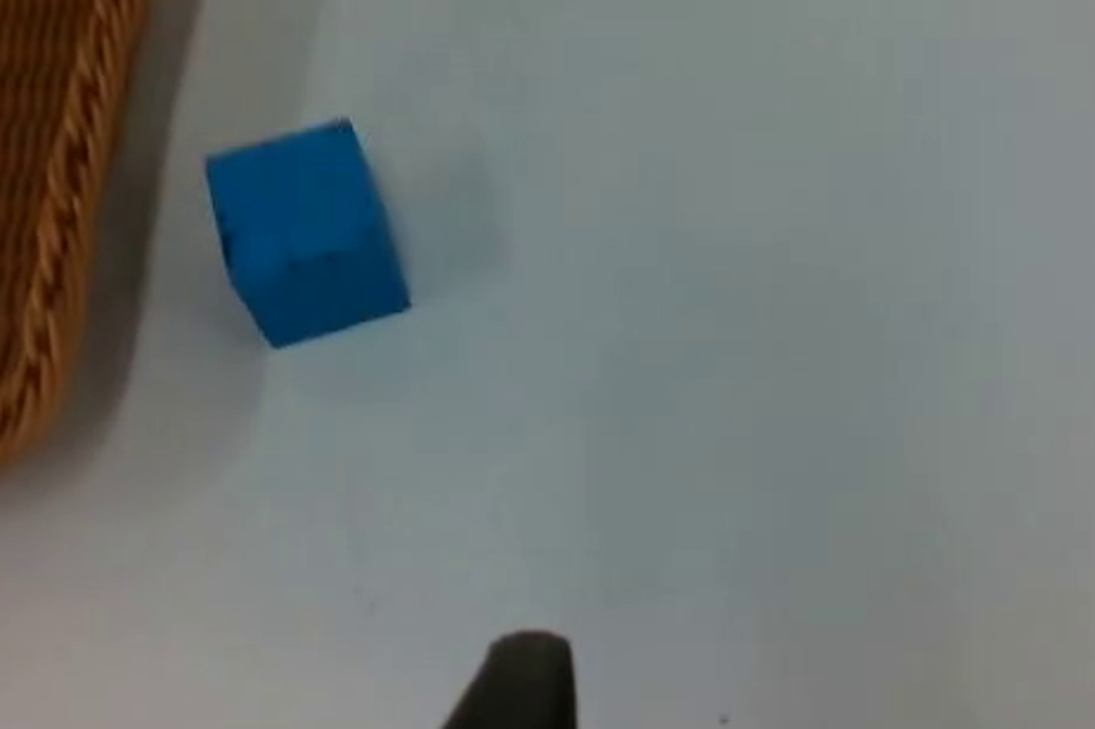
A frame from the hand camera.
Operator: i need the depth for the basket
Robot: ~52.5 cm
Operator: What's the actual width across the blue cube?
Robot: ~5.2 cm
